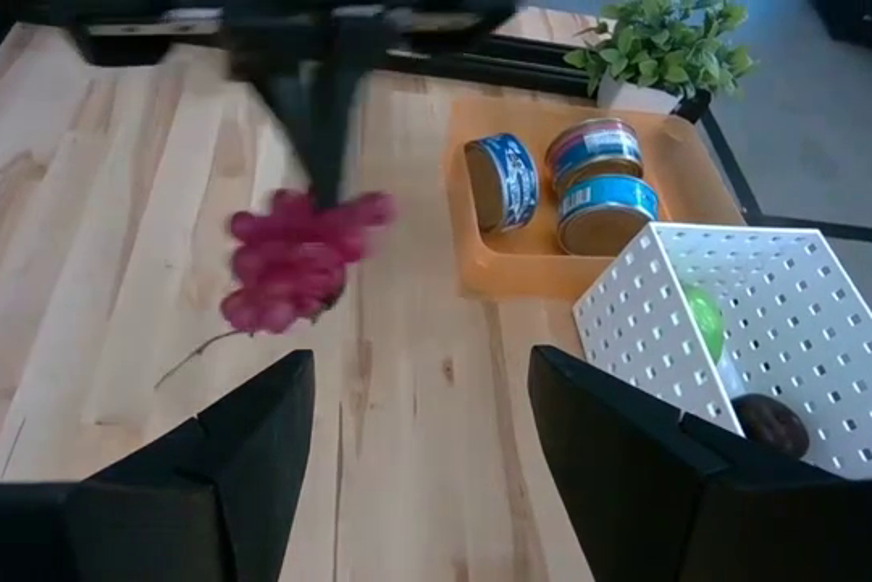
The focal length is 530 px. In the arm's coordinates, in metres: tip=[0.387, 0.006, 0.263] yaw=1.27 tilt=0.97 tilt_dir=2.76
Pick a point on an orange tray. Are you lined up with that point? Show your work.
Orange tray: pixel (512, 264)
Where the gripper would land, going straight down: (354, 559)
Offset right in the picture ≈ 0.112 m
Offset up in the picture ≈ 0.199 m
Picture right, in the arm's axes = (cos(yaw), sin(yaw)) = (cos(1.27), sin(1.27)) = (0.296, 0.955)
Picture up, in the arm's axes = (-sin(yaw), cos(yaw)) = (-0.955, 0.296)
Move = offset right × picture right + offset up × picture up = 0.112 × (0.296, 0.955) + 0.199 × (-0.955, 0.296) = (-0.157, 0.166) m
Goal = tip + move = (0.387, 0.006) + (-0.157, 0.166) = (0.230, 0.172) m
Distance to move = √((-0.157)² + 0.166²) = 0.228 m
Lined up (within 0.02 m)? 0.228 ≥ 0.02, so no
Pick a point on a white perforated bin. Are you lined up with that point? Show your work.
White perforated bin: pixel (811, 350)
Where the gripper would land, going straight down: (354, 559)
Offset right in the picture ≈ 0.328 m
Offset up in the picture ≈ 0.132 m
Picture right, in the arm's axes = (cos(yaw), sin(yaw)) = (cos(1.27), sin(1.27)) = (0.296, 0.955)
Picture up, in the arm's axes = (-sin(yaw), cos(yaw)) = (-0.955, 0.296)
Move = offset right × picture right + offset up × picture up = 0.328 × (0.296, 0.955) + 0.132 × (-0.955, 0.296) = (-0.029, 0.352) m
Goal = tip + move = (0.387, 0.006) + (-0.029, 0.352) = (0.358, 0.358) m
Distance to move = √((-0.029)² + 0.352²) = 0.353 m
Lined up (within 0.02 m)? 0.353 ≥ 0.02, so no
